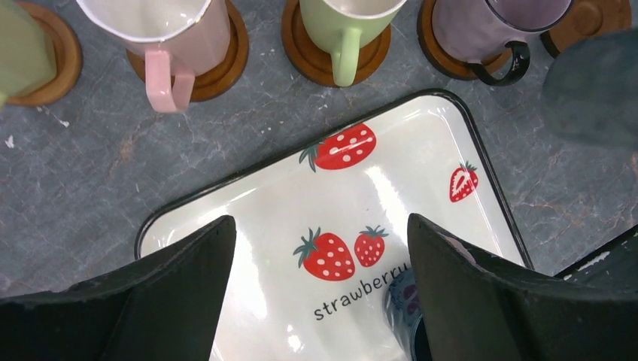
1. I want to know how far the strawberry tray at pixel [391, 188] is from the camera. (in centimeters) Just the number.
33.7
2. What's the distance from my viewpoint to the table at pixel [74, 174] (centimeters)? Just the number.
29.6
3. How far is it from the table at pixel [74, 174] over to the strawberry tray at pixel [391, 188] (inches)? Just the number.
11.9
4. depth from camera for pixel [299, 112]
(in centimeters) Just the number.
32.5
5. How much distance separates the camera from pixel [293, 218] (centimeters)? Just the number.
32.4
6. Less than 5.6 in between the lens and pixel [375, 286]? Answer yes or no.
no
